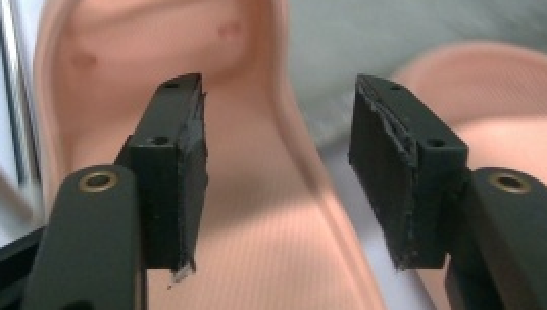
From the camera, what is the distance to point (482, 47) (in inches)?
6.96

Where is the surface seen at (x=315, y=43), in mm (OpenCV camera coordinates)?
(21, -58, 226)

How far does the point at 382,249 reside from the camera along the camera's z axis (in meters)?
0.176

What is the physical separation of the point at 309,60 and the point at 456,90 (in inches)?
2.86

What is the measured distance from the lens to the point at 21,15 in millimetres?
221

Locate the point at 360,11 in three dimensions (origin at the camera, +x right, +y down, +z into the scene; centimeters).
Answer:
(4.8, -8.0, 24.2)

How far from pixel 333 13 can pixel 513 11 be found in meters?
0.105

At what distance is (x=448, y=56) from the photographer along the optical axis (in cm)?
17.5

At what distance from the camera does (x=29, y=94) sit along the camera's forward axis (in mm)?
195

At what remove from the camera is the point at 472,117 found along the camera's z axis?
0.179 meters

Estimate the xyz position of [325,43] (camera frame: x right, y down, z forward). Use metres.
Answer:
(0.027, -0.058, 0.227)

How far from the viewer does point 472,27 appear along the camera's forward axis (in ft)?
0.797

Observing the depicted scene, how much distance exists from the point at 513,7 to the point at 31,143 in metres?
0.263

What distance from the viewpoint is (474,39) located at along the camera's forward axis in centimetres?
23.8

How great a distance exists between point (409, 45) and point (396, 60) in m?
0.014

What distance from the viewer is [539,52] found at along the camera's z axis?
0.775ft
